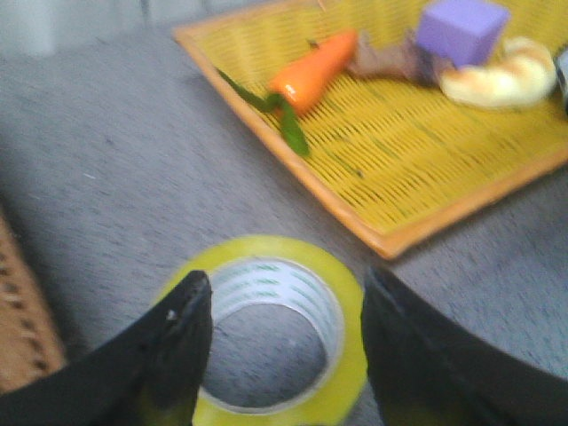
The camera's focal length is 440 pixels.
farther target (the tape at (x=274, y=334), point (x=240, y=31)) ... point (x=240, y=31)
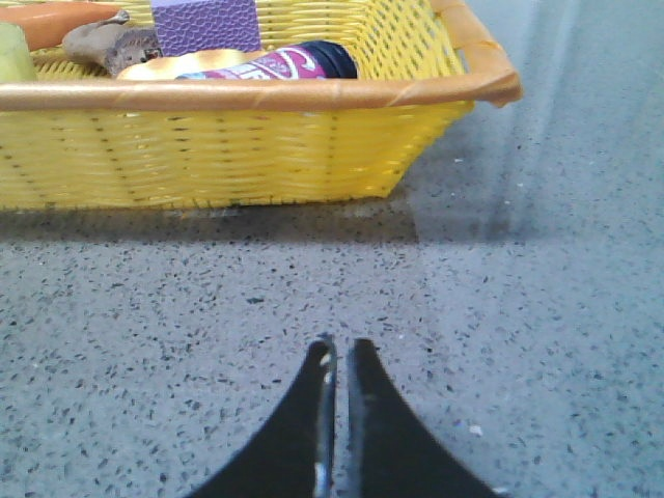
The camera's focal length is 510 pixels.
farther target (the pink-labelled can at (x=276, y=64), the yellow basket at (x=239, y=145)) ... pink-labelled can
